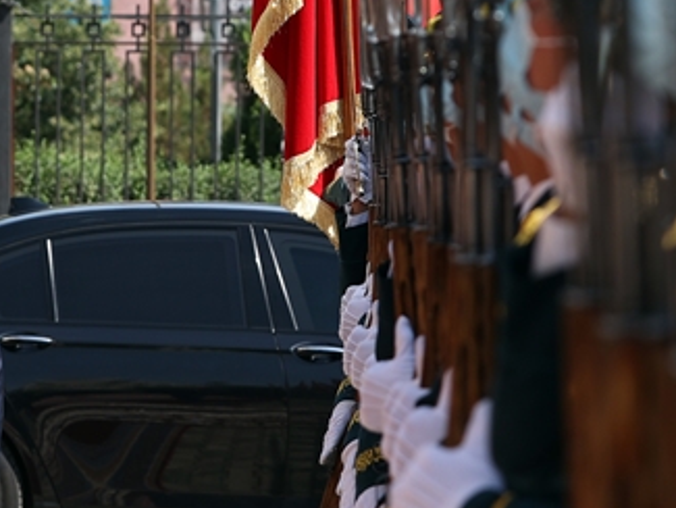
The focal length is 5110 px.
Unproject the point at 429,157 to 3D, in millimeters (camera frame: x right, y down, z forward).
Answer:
(121, -128, 6760)

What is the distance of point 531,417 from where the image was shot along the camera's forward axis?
4742 millimetres

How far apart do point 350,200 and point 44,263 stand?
257 inches

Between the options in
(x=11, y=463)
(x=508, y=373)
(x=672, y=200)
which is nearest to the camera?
(x=672, y=200)

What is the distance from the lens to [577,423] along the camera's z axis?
12.3ft

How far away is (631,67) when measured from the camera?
3725mm

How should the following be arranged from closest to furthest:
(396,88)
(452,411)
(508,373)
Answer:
1. (508,373)
2. (452,411)
3. (396,88)

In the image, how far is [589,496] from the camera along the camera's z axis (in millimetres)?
3597

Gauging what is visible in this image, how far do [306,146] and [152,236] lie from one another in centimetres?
538

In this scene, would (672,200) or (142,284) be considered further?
(142,284)

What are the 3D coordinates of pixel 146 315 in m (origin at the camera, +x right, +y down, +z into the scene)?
(-0.73, 0.23, 19.57)

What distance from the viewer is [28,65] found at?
121 ft

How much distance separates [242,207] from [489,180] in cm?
1424

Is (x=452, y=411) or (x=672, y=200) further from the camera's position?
(x=452, y=411)

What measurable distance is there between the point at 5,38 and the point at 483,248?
86.1 feet

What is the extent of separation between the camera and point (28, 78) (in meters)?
39.8

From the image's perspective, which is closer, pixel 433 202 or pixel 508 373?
pixel 508 373

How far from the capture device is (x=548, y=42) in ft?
16.3

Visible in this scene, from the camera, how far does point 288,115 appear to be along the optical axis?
566 inches

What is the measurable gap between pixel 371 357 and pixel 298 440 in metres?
10.6

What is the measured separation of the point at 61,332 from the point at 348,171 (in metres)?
6.79

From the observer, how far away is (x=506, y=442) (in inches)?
189

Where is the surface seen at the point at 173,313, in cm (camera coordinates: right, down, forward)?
(-63, 23, 1961)
